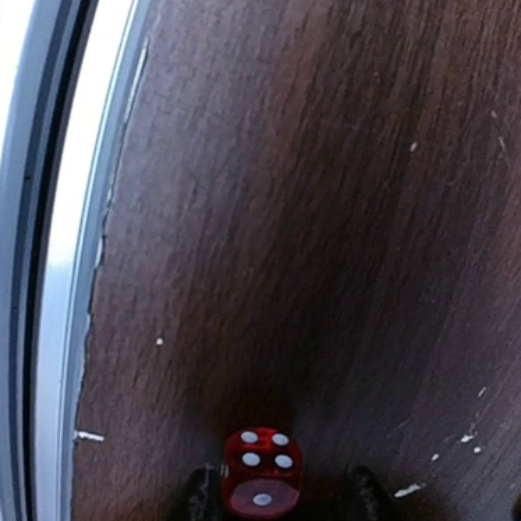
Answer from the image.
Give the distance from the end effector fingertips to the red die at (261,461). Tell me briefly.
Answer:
roughly 1.0 cm
